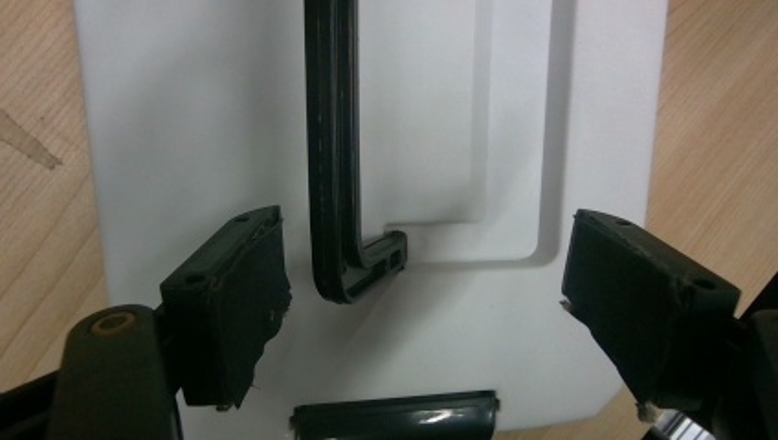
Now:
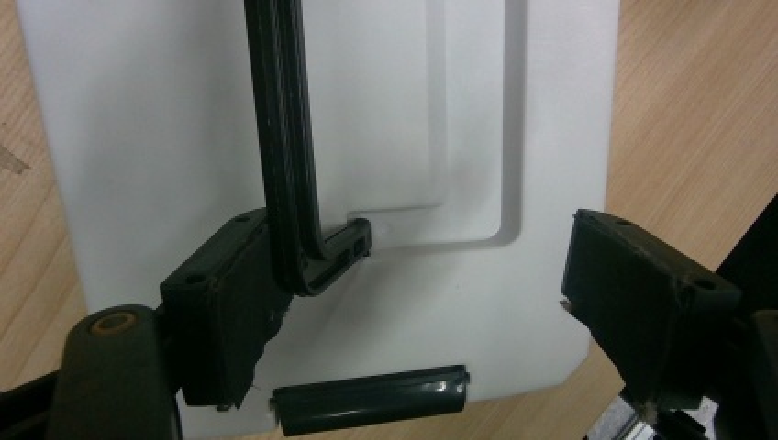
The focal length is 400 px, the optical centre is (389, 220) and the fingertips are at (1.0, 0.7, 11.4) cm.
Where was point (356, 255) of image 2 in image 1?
[392, 267]
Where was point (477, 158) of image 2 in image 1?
[517, 175]
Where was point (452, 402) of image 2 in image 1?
[481, 430]
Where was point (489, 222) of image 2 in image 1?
[526, 241]
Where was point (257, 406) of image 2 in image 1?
[275, 424]
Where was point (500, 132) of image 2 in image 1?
[540, 151]
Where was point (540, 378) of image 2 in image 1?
[572, 409]
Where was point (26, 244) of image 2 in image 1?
[50, 241]
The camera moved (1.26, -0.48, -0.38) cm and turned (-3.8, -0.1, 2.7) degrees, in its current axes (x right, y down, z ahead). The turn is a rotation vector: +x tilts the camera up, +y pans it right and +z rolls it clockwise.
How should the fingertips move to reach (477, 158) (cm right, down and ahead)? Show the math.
Match in image 1: (517, 175)
Lens distortion: small
With the camera's turn undone = (517, 175) rotated by (3.8, 0.1, -2.7) degrees = (516, 142)
Shift in x = 516 − 477 = 39 px
Pixels from centre = 516 − 389 = 127 px
Depth = (focal length × move right − pixels from centre × move ahead) / shift = (400 × 1.26 − 127 × (-0.38)) / 39 = (504 − (-48.26)) / 39 = 552.26 / 39 = 14.2 cm
Right of the camera = (x − centre x) × depth / focal length = (477 − 389) × 14.2 / 400 = 3.1 cm
Down from the camera = (y − centre y) × depth / focal length = (158 − 220) × 14.2 / 400 = -2.2 cm
Offset = (right, down, depth) − fingertips = (3.1, -2.2, 14.2) − (1.0, 0.7, 11.4) = (2.1, -2.9, 2.8) cm
Would closing now pinch that exact spot? no
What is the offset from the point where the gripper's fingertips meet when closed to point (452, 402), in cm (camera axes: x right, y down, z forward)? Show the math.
Match in image 1: (481, 430)
Lens distortion: small
With the camera's turn undone = (481, 430) rotated by (3.8, 0.1, -2.7) degrees = (488, 393)
Shift in x = 488 − 452 = 36 px
Pixels from centre = 488 − 389 = 99 px
Depth = (focal length × move right − pixels from centre × move ahead) / shift = (400 × 1.26 − 99 × (-0.38)) / 36 = (504 − (-37.62)) / 36 = 541.62 / 36 = 15.0 cm
Right of the camera = (x − centre x) × depth / focal length = (452 − 389) × 15.0 / 400 = 2.4 cm
Down from the camera = (y − centre y) × depth / focal length = (402 − 220) × 15.0 / 400 = 6.8 cm
Offset = (right, down, depth) − fingertips = (2.4, 6.8, 15.0) − (1.0, 0.7, 11.4) = (1.4, 6.1, 3.6) cm
Would closing now pinch that exact spot? no
